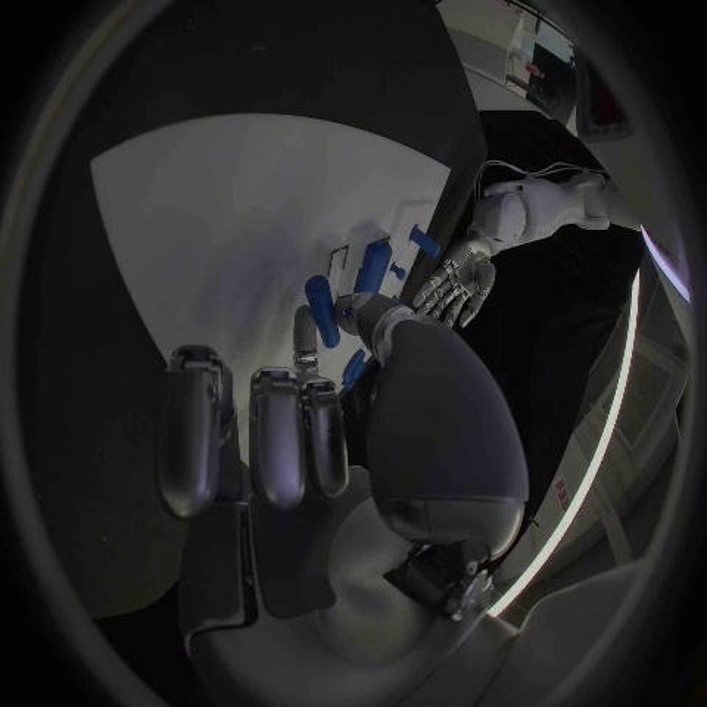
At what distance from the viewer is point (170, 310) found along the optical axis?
7.7cm

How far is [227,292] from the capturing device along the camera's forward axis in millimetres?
103

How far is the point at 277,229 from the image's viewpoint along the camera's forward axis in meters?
0.106

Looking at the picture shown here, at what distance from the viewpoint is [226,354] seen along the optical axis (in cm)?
12.7

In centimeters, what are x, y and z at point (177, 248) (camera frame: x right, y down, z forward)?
(-7.7, -3.8, 6.6)

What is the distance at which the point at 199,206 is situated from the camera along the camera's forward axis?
0.212ft

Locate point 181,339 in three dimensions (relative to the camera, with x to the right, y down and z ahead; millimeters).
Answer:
(-95, -6, 90)

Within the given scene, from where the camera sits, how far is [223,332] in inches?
4.53

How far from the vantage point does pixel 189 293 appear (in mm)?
82

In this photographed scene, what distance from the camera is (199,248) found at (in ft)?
0.246

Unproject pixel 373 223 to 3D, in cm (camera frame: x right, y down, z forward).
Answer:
(2.4, -9.7, 17.1)

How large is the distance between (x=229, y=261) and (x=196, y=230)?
0.025 m

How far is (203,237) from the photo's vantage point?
0.074 m
